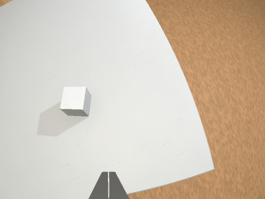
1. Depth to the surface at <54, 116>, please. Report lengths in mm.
356 mm
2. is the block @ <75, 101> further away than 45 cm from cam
no
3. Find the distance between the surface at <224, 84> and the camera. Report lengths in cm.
125.3 cm
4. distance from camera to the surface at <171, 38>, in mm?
1407 mm
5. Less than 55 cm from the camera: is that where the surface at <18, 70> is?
yes
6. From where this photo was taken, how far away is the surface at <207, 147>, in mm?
329 mm
